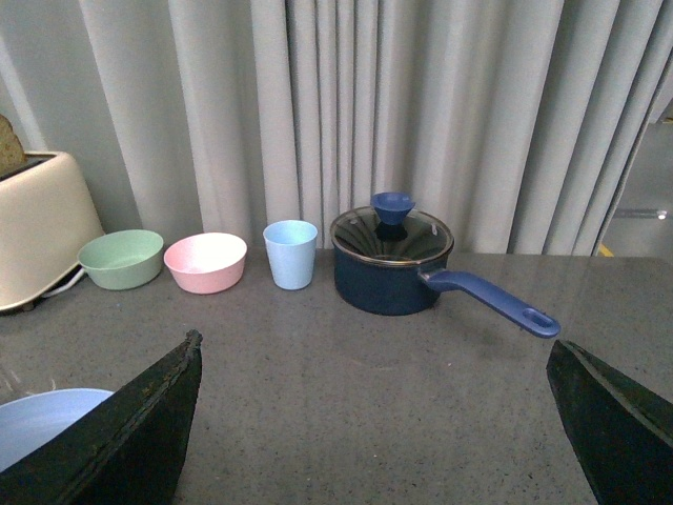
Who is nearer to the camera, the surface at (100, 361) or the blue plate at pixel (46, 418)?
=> blue plate at pixel (46, 418)
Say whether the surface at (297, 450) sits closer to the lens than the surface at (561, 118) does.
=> Yes.
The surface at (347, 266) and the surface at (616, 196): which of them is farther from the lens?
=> surface at (616, 196)
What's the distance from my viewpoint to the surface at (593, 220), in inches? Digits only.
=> 26.4
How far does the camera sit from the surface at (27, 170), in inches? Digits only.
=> 21.9
